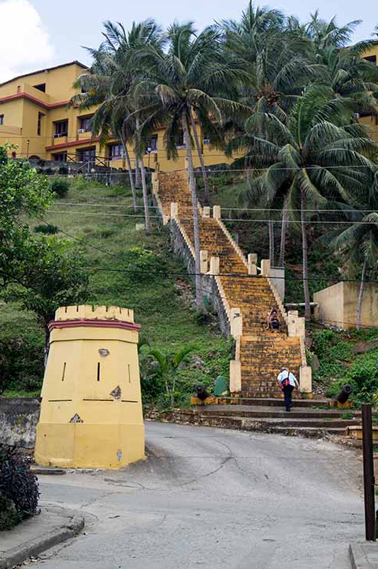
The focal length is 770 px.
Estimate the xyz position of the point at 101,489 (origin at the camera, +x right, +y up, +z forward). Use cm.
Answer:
(-166, -388, 1459)

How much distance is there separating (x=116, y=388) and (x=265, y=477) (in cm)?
379

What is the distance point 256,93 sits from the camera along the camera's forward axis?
137 ft

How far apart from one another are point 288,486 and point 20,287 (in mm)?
21952

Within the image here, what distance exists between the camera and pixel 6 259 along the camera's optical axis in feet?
77.9

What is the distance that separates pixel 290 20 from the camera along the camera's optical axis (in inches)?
1918

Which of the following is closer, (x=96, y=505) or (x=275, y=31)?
(x=96, y=505)

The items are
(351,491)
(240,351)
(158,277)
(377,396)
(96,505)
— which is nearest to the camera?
(96,505)

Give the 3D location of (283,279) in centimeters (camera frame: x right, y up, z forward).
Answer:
(434, 24, 3550)

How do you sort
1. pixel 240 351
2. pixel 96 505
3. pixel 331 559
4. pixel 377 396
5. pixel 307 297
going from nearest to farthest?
pixel 331 559 → pixel 96 505 → pixel 377 396 → pixel 240 351 → pixel 307 297

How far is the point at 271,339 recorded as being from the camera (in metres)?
28.8

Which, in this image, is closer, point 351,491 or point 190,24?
point 351,491

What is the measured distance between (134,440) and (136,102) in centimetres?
2161

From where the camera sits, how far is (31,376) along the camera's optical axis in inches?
1081

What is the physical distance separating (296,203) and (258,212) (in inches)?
315

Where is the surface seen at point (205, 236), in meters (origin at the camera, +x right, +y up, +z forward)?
(0.83, 2.43, 39.38)

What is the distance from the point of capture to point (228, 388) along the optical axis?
86.1 ft

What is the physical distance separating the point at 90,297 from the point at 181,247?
12.5 m

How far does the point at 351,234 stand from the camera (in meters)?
31.8

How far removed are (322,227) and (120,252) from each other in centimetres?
1097

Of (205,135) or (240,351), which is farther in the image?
(205,135)

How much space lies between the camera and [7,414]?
18694 millimetres

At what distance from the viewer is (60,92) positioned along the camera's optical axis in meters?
64.4
